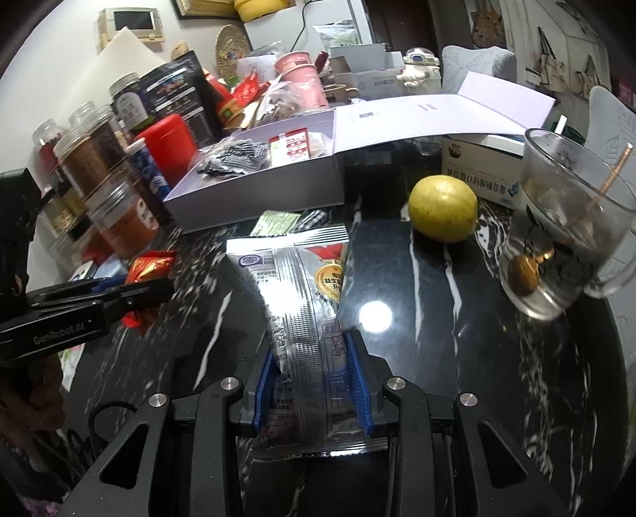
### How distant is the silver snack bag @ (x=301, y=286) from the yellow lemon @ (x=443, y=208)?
12.7 cm

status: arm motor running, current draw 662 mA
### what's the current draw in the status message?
the current draw is 662 mA.

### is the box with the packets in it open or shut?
it's open

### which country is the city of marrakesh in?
marrakesh is in morocco.

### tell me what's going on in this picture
a gripper is reaching around a shiny snack packet on a dark marbled table cluttered with jars, boxes, a yellow fruit and a glass mug.

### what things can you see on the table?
there's a silver snack packet, a yellow fruit, a glass mug with a spoon in it, an open box with packets inside, and a bunch of spice jars.

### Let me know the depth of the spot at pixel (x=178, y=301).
22.1 cm

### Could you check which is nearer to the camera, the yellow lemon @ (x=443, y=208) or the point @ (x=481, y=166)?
The yellow lemon

